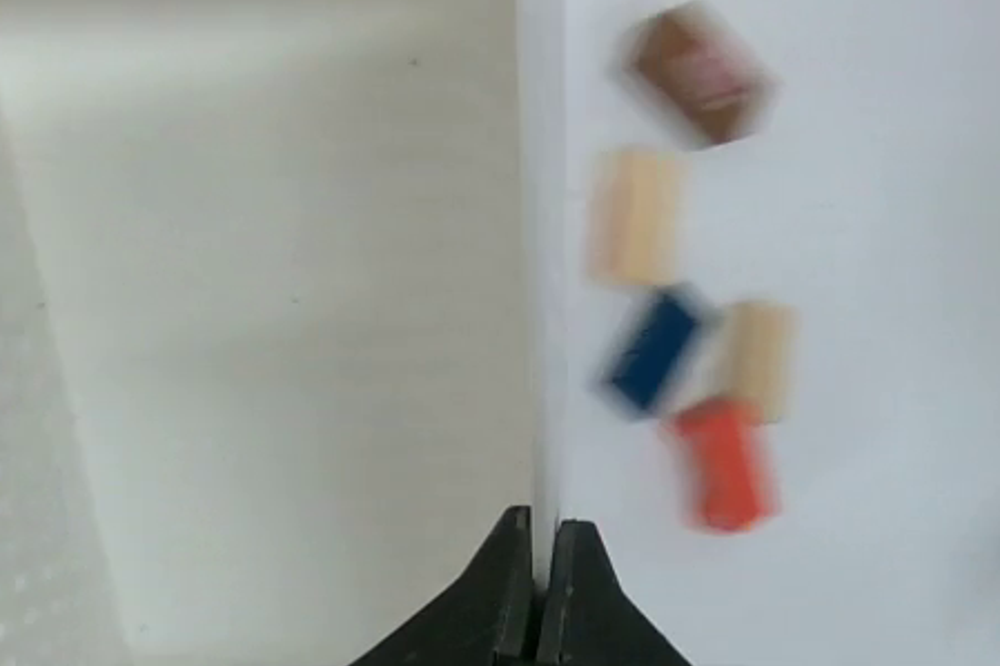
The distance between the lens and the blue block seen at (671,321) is 42 cm.
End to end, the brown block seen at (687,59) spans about 7 cm.
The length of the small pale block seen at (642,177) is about 7 cm.
